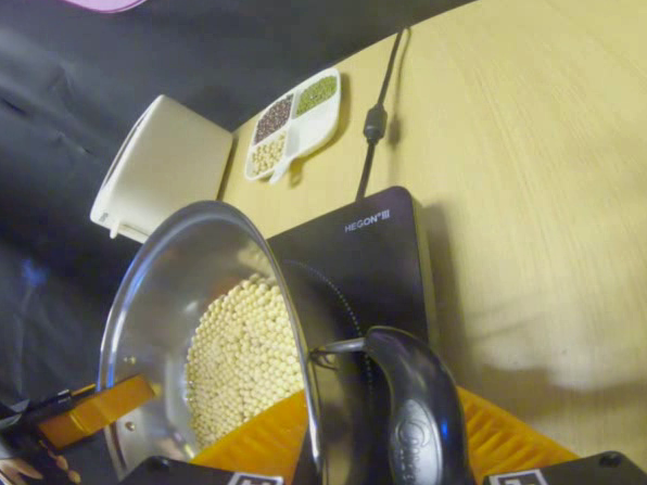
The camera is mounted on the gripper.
Prompt: Please tell me whether the spot at x=224, y=165 or the spot at x=557, y=207 is farther from the camera.
Response: The spot at x=224, y=165 is deeper.

Prompt: Depth of the spot at x=151, y=330 from the viewer?
Response: 11.7 inches.

Prompt: how far away is the spot at x=388, y=141 from the camera in this shot
Response: The camera is 12.0 inches from the spot at x=388, y=141.

Prompt: From this vantage point, how far off is the spot at x=635, y=137?
Response: That's 5.9 inches.

Prompt: how far away is the spot at x=550, y=101 from the camera in this shot
Response: Roughly 8.0 inches from the viewpoint.

Prompt: Could you estimate how far the spot at x=127, y=377 is from the camera?
Response: 10.9 inches or so.

Prompt: Estimate the real-world distance between the spot at x=557, y=207 and the spot at x=224, y=165.
Response: Somewhere around 17.8 inches.

